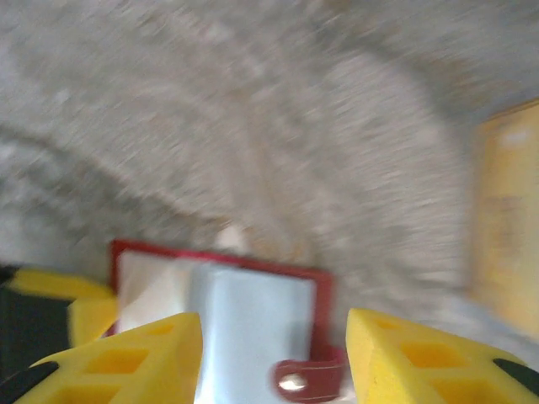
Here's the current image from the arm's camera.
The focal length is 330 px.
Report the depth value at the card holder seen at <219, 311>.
0.202 m.
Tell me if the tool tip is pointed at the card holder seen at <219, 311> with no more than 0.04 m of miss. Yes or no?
No.
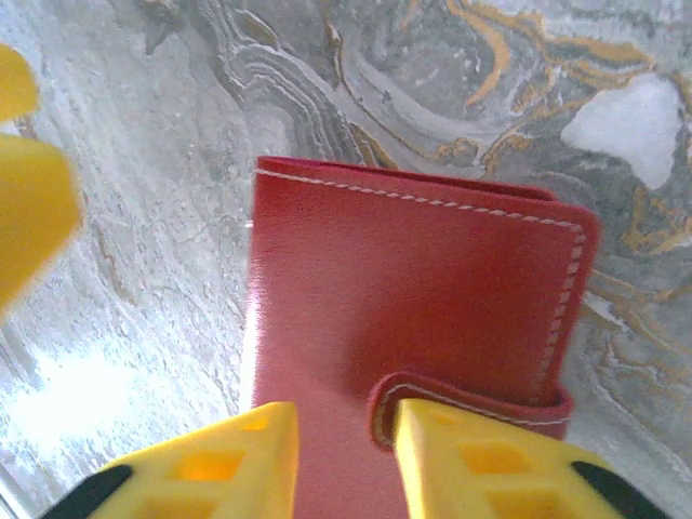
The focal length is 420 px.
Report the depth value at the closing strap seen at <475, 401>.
0.083 m.
